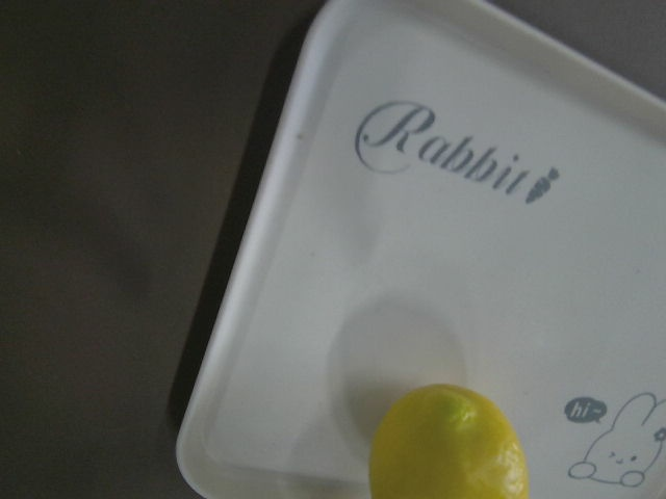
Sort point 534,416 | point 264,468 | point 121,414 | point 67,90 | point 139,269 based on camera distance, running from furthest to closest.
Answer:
point 534,416 > point 264,468 > point 121,414 > point 139,269 > point 67,90

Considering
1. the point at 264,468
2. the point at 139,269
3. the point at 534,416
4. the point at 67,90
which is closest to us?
the point at 67,90

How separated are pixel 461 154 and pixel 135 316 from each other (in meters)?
0.140

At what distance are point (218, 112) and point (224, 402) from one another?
4.77 inches

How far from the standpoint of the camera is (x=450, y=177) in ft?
0.629

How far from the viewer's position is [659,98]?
0.200 metres

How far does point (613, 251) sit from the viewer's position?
22.3cm

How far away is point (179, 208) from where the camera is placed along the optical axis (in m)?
0.174

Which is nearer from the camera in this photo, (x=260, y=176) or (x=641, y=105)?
(x=260, y=176)

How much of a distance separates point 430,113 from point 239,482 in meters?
0.184

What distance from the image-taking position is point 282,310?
7.80 inches

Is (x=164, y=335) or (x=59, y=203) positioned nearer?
(x=59, y=203)

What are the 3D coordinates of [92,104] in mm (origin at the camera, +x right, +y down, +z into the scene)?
(-78, -48, 155)

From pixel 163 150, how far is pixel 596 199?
0.586ft

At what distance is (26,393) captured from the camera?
0.187m

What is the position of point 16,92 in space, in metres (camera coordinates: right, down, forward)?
(-0.098, -0.050, 0.149)

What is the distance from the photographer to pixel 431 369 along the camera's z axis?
0.226 meters

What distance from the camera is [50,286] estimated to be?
17.4 centimetres

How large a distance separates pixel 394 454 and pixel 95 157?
0.511ft

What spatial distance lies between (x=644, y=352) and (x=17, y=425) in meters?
0.296

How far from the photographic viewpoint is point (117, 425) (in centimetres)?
20.1

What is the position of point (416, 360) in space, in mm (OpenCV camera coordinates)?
(38, 50, 222)
